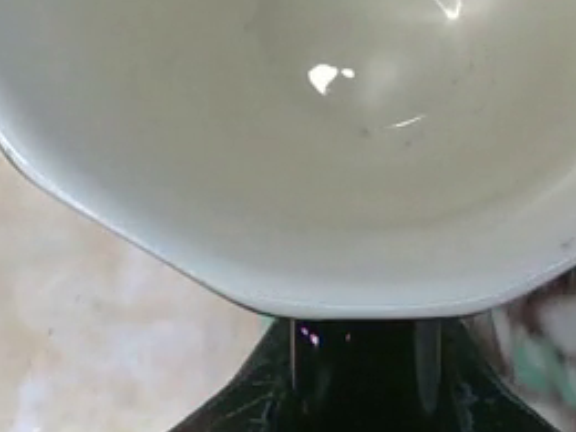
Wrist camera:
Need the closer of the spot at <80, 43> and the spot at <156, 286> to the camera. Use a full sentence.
The spot at <80, 43> and the spot at <156, 286> differ in depth, and the closer of them is the spot at <80, 43>.
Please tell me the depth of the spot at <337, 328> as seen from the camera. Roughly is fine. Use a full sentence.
Measured from the camera, the spot at <337, 328> is 127 millimetres away.
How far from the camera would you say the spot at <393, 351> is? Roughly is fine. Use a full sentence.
The range from the camera to the spot at <393, 351> is 119 millimetres.
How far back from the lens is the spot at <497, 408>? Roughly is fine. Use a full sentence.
The camera sees the spot at <497, 408> at a depth of 100 millimetres.
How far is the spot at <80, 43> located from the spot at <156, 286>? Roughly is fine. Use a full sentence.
distance from the spot at <80, 43> to the spot at <156, 286> is roughly 123 millimetres
